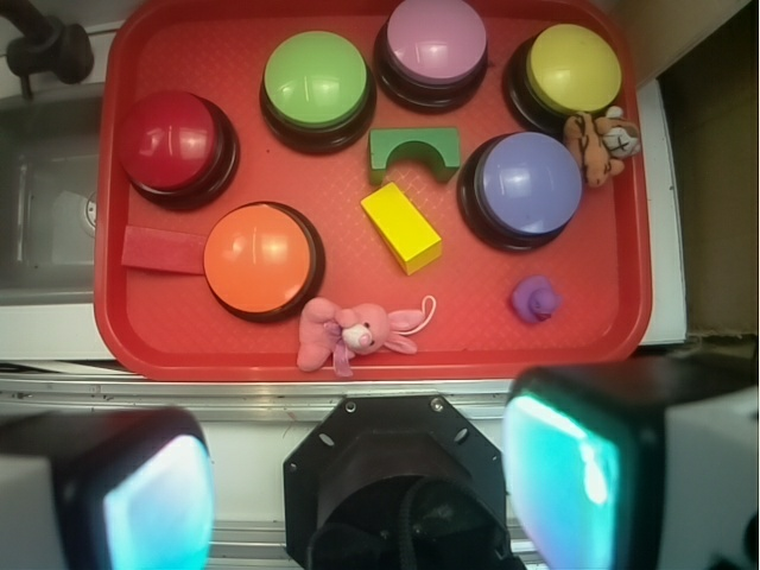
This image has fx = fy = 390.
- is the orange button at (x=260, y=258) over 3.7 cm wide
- yep
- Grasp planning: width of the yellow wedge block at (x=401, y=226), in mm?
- 32 mm wide.
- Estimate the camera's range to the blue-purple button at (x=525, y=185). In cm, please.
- I'd estimate 26.2 cm.
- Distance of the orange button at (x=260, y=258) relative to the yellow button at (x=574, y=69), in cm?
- roughly 26.0 cm
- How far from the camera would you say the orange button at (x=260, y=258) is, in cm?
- 25.7 cm or so.
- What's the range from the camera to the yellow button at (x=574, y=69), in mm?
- About 268 mm from the camera.
